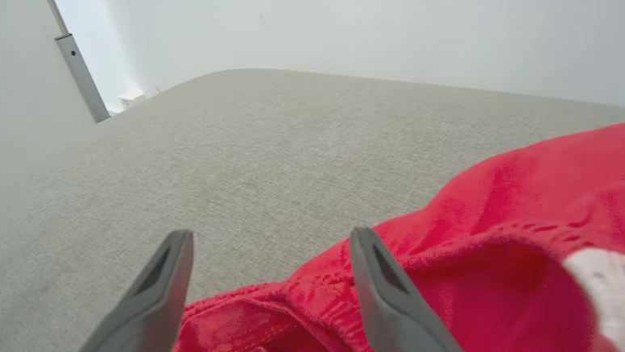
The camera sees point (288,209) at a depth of 25.6 cm.
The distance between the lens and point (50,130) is 103.3 cm.
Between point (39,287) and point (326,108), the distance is 28.0 cm.
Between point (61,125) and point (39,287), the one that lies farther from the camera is point (61,125).
